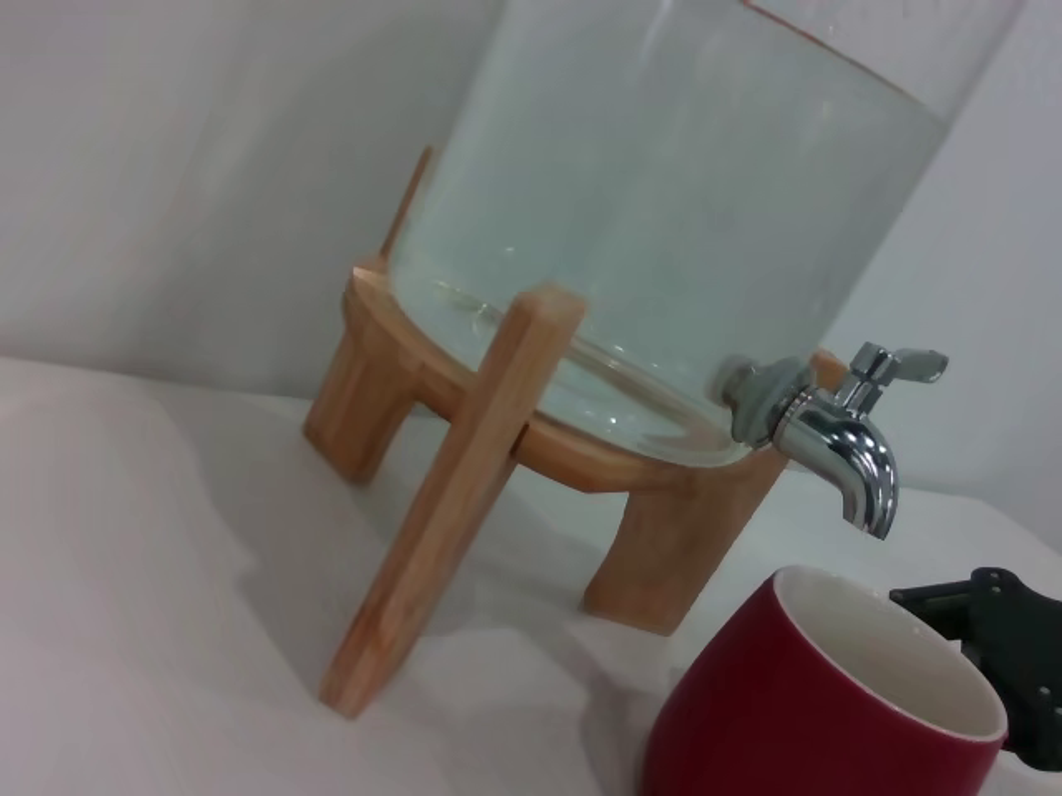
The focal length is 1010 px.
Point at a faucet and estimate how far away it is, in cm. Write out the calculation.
Pixel: (820, 427)
Opposite edges: (718, 380), (883, 436)
Span in the image = √((883 - 718)² + (436 - 380)²) = 174 px
True span ≈ 5.1 cm
Distance from the camera = focal length × true span / span in the image = 1010 × 5.1 / 174 = 29.6 cm
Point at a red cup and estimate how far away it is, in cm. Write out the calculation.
Pixel: (823, 692)
Opposite edges: (682, 681), (986, 681)
Span in the image = 986 - 682 = 304 px
True span ≈ 8.5 cm
Distance from the camera = focal length × true span / span in the image = 1010 × 8.5 / 304 = 28.2 cm
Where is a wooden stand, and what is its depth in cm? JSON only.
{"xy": [687, 513], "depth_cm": 37.4}
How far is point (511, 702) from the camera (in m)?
0.328
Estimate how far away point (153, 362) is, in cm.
41.7
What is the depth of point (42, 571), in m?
0.283
